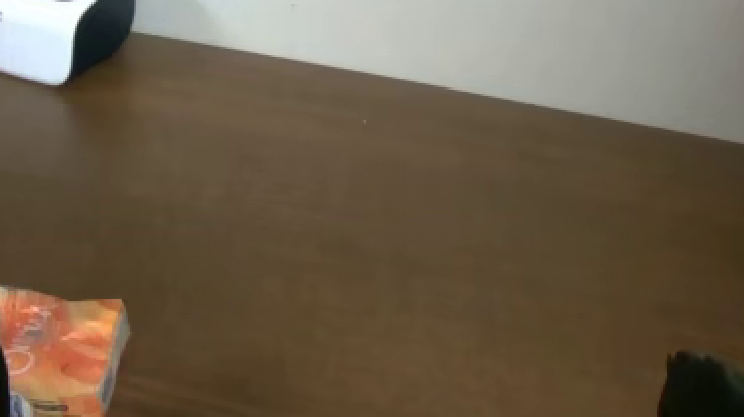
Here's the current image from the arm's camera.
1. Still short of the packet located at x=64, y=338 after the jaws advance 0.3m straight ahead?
No
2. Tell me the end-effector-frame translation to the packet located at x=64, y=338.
10.7cm left, 11.8cm down and 14.3cm forward
